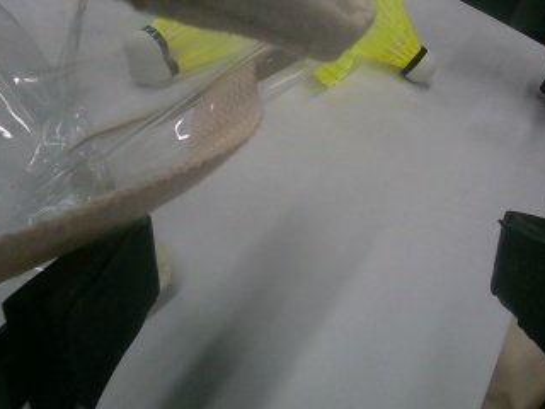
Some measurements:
pixel x=75, y=287 to pixel x=443, y=380 dist (cm): 16.4
depth order pixel x=438, y=292 vs pixel x=501, y=94 - farther: pixel x=501, y=94
closest to lens, pixel x=443, y=380 or pixel x=431, y=108: pixel x=443, y=380
excess range of pixel x=109, y=150 relative to pixel x=186, y=380 (cm): 5.9
estimated depth of pixel x=75, y=287 (cm): 6.2
pixel x=501, y=94 to pixel x=431, y=108 straight line (cm): 10.6
est. distance pixel x=186, y=380 to pixel x=109, y=150 (cm): 12.5
